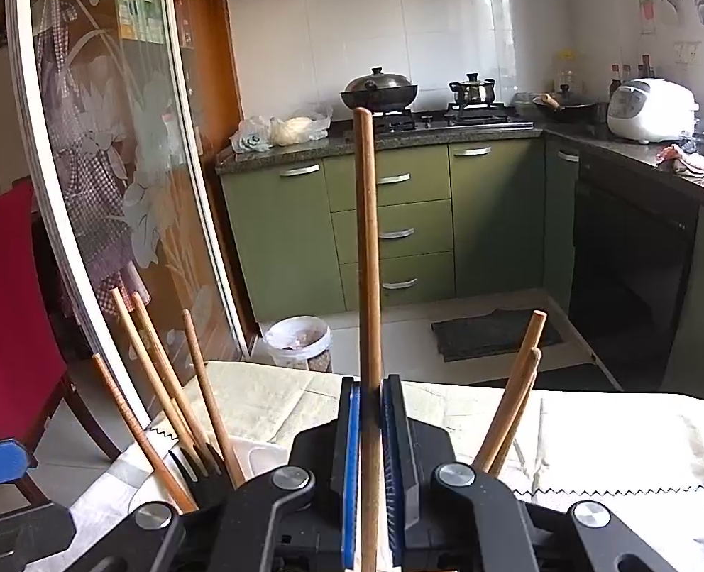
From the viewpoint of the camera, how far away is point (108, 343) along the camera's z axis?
2.607 feet

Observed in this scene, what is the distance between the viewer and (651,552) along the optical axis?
51 millimetres

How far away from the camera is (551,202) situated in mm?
1576

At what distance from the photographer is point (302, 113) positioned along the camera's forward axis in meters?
1.98

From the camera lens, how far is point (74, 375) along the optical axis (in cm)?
180.6

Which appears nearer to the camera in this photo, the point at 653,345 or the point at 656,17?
the point at 653,345

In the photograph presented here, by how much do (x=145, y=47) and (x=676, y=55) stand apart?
6.123 feet

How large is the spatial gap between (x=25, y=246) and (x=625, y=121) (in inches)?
70.83

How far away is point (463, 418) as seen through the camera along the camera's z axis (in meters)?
0.39

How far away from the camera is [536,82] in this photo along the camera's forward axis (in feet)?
6.25

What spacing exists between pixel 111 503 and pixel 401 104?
5.583 ft

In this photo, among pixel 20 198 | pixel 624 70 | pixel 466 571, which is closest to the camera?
pixel 466 571

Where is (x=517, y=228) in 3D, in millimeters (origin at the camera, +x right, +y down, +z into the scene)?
(677, -238, 1695)

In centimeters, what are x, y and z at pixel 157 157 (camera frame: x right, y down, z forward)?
(-56.6, -37.2, 114.9)

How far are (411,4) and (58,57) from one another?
5.469ft

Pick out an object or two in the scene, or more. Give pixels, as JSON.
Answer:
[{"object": "single wooden chopstick", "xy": [365, 260]}]

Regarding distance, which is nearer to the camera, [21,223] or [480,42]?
[21,223]

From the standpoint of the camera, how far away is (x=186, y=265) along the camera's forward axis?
4.284ft
